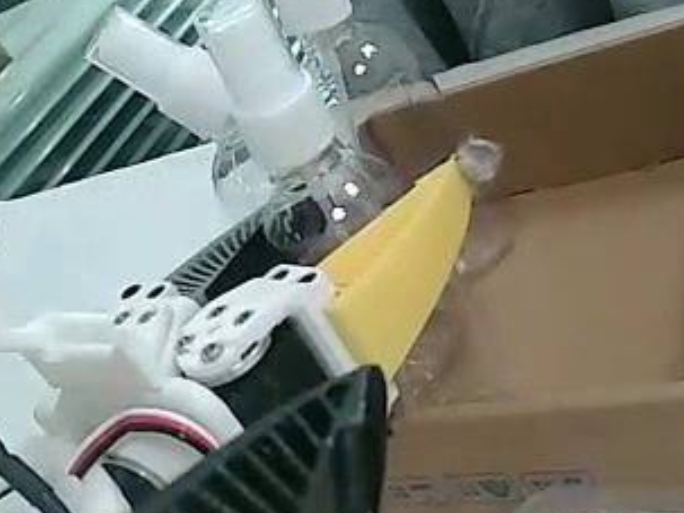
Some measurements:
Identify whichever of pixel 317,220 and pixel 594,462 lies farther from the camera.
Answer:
Pixel 317,220
